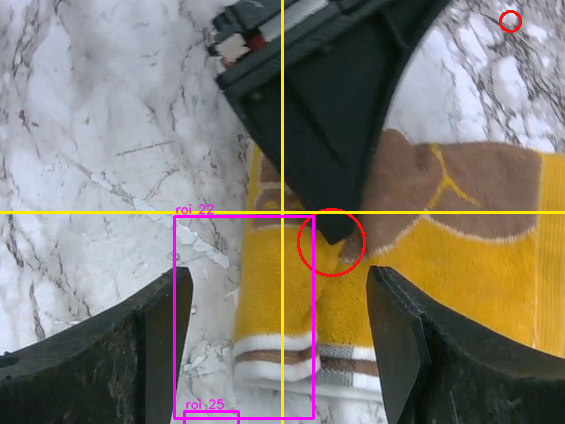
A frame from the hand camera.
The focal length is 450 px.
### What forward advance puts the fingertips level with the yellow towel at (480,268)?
45 millimetres

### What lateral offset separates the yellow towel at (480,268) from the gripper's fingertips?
99 millimetres right

